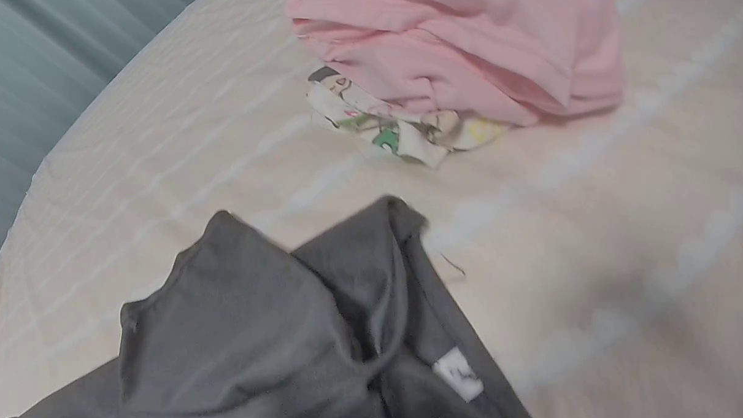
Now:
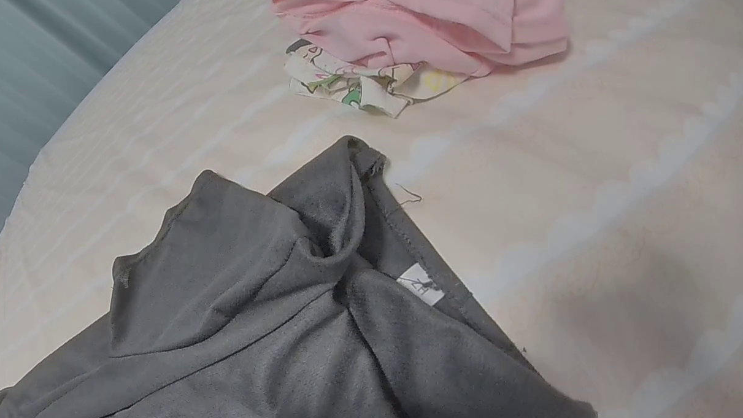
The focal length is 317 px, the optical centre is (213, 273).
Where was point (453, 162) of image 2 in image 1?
[500, 231]
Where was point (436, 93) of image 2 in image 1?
[479, 143]
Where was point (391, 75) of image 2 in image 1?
[434, 124]
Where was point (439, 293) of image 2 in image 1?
[478, 385]
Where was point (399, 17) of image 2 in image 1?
[444, 54]
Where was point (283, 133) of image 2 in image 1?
[306, 174]
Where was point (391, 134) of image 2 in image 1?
[431, 192]
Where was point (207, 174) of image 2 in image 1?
[222, 215]
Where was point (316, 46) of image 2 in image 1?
[345, 77]
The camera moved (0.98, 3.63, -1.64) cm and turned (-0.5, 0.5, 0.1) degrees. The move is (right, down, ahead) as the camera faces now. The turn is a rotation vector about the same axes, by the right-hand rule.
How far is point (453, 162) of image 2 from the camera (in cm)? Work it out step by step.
Match in image 1: (500, 231)
Lens distortion: too large to triangulate
Depth ≈ 13.5 cm
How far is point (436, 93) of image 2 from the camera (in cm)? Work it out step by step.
Match in image 1: (479, 143)
Lens distortion: too large to triangulate
Depth ≈ 15.1 cm
